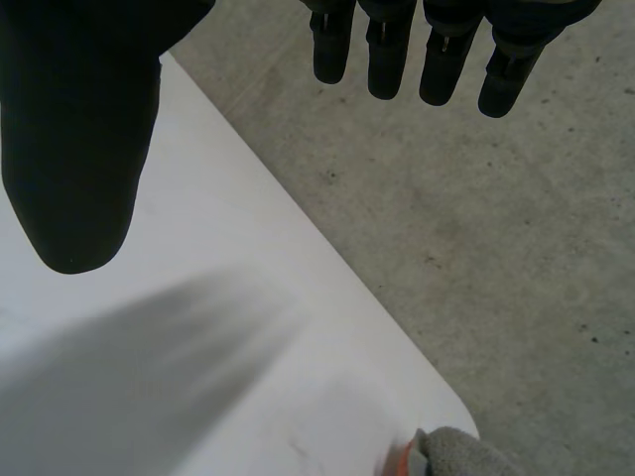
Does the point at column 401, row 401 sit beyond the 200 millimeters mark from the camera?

yes

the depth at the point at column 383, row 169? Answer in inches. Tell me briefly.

Looking through the camera, the point at column 383, row 169 is about 24.1 inches away.

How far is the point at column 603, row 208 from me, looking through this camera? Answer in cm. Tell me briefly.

The depth of the point at column 603, row 208 is 52.8 centimeters.

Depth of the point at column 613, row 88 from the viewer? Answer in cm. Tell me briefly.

Looking through the camera, the point at column 613, row 88 is about 50.7 centimeters away.

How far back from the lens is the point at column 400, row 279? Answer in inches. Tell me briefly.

The point at column 400, row 279 has a depth from the camera of 24.6 inches.

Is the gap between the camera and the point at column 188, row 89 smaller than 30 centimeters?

no

